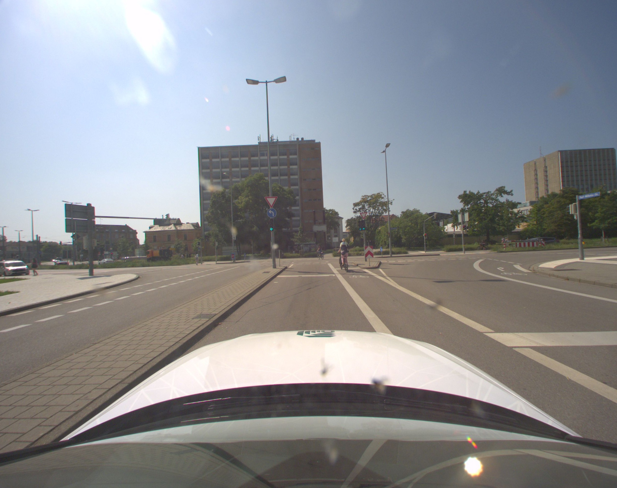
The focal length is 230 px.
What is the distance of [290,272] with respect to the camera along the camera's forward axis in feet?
43.0

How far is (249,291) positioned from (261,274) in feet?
14.5

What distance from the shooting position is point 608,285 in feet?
23.6

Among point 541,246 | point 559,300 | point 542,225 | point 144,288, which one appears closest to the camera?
point 559,300

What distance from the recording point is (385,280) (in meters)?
9.43

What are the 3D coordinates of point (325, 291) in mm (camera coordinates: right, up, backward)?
(419, -1534, -7392)

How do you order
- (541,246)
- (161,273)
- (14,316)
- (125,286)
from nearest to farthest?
(14,316)
(125,286)
(161,273)
(541,246)

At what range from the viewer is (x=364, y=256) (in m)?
14.6

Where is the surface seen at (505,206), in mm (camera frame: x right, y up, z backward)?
(37371, 6976, -44766)

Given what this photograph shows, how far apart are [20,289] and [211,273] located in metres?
9.85

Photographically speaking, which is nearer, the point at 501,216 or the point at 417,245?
the point at 501,216

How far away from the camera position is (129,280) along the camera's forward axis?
13.4 metres

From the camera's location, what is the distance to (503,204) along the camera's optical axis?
44993 mm

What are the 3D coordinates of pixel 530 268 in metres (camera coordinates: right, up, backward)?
(10.91, -1.27, -11.59)

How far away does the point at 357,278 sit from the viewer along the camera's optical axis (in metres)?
10.1

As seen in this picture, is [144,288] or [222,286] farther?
[144,288]

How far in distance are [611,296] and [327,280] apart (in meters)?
8.06

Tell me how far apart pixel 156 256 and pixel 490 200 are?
71.4 m

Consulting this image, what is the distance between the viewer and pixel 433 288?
299 inches

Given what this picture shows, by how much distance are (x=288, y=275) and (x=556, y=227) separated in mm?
62837

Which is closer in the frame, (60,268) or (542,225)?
(60,268)

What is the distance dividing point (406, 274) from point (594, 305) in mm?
6045

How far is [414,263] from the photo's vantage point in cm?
1580
